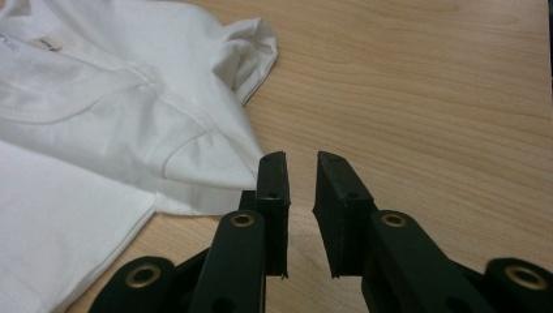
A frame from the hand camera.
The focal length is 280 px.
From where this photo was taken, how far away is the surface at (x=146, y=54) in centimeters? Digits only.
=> 19.2
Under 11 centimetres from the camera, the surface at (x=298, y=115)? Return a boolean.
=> false
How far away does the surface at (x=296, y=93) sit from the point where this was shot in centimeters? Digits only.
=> 19.0
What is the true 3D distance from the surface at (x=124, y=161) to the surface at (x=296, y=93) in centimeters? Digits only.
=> 11.3
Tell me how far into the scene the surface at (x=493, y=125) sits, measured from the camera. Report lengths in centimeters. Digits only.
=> 17.1
